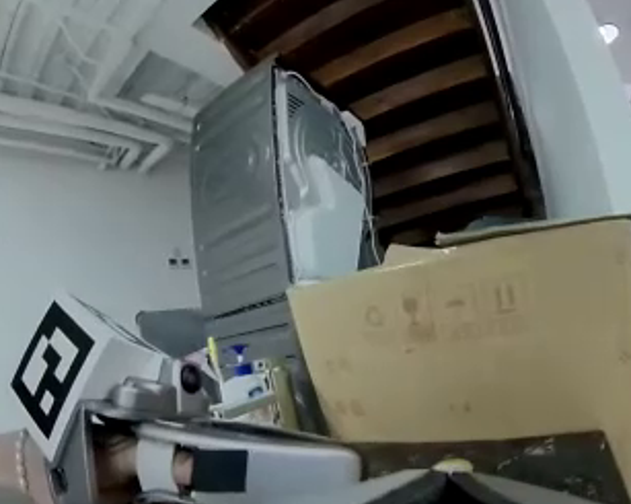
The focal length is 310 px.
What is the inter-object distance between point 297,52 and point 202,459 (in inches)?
78.38

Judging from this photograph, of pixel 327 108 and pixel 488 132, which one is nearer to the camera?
pixel 327 108

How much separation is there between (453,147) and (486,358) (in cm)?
188.0

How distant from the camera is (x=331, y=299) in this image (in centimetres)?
47.6

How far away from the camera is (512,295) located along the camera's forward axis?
30.0cm

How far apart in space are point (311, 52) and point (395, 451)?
1.939m

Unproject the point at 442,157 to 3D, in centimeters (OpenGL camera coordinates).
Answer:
(79.3, 65.9, -195.9)

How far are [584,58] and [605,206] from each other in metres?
0.323

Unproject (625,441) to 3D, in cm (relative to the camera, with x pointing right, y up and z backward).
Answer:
(37.2, -23.3, -20.5)

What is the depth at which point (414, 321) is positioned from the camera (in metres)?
0.383

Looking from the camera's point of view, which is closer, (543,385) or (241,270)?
(543,385)

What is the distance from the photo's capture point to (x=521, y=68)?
1299 millimetres

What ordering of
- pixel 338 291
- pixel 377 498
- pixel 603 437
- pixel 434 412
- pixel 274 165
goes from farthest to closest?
pixel 274 165, pixel 338 291, pixel 434 412, pixel 603 437, pixel 377 498

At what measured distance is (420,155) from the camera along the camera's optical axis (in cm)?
197.2

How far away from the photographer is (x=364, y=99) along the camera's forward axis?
1849mm

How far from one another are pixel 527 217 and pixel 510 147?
59.4cm

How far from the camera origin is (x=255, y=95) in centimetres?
111.7

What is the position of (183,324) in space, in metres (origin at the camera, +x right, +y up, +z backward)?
(-0.999, -0.492, -2.410)

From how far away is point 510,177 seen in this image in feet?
6.041

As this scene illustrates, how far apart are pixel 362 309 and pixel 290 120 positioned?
847 mm

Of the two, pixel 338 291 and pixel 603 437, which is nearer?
pixel 603 437

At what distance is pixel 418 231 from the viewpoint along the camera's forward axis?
2.431 metres

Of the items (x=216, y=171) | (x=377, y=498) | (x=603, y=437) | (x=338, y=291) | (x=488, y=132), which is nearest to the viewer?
(x=377, y=498)
